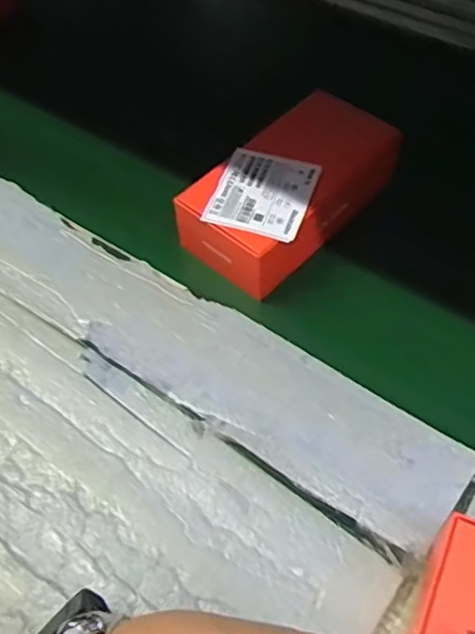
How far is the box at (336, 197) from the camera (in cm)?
53.4
